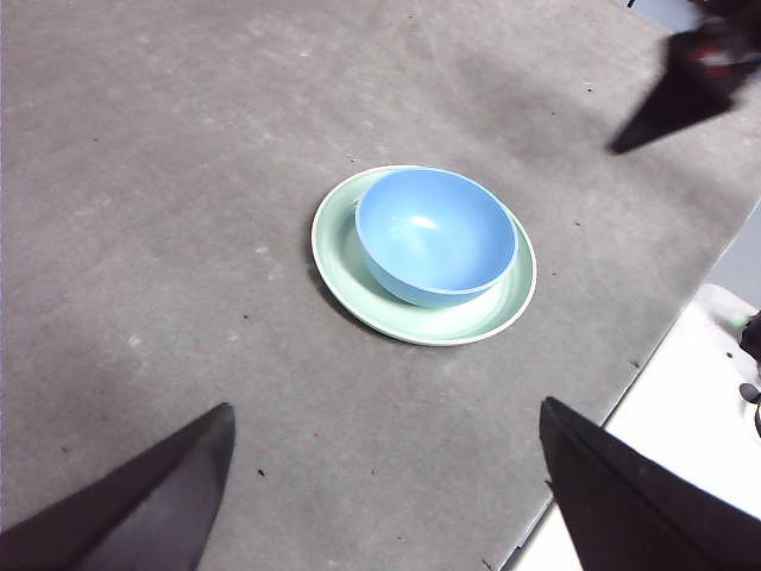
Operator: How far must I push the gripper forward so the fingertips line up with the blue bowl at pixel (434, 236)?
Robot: approximately 0.385m
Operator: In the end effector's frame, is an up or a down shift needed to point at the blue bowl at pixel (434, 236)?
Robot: down
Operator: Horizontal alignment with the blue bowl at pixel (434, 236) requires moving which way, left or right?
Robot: right
